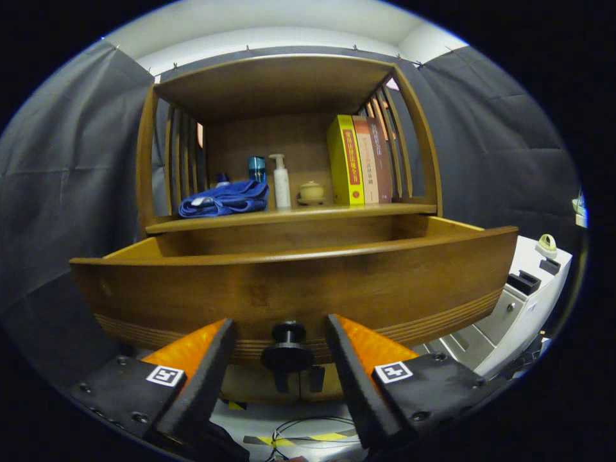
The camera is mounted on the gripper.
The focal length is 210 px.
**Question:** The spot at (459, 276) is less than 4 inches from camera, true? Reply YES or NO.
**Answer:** NO.

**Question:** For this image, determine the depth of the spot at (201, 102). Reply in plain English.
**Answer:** Depth: 17.2 inches.

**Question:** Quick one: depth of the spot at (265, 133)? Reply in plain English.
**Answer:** I'd estimate 25.0 inches.

